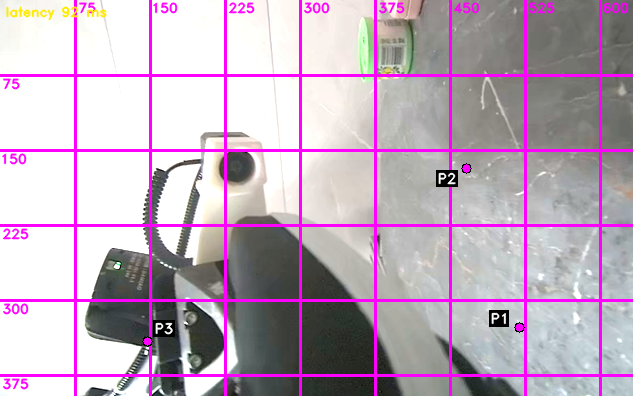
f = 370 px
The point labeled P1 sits 22.1 centimeters from the camera.
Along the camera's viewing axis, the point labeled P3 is 28.7 centimeters out.
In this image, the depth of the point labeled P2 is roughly 28.3 centimeters.
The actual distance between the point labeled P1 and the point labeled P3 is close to 25.9 centimeters.
